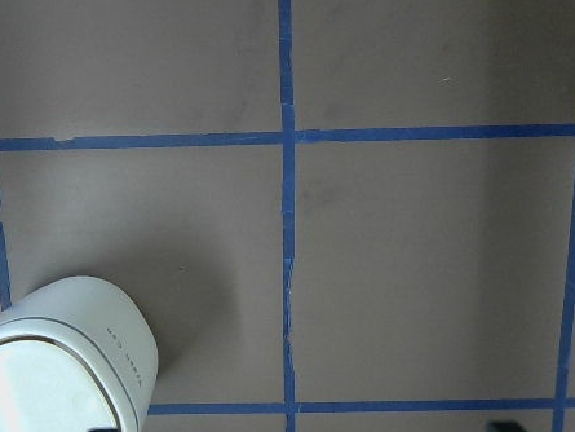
Depth to the spot at pixel x=62, y=161, please.
It's about 18.9 inches away.
What's the z-distance of the spot at pixel x=324, y=51 from the camera?
Maybe 18.4 inches.
What is the distance between the camera and the spot at pixel x=406, y=10?
Depth: 18.2 inches.
What distance is the spot at pixel x=271, y=18 from the camera at?
It's roughly 18.2 inches from the lens.
Could you estimate how far the spot at pixel x=49, y=339 is from the camera?
Roughly 14.5 inches.
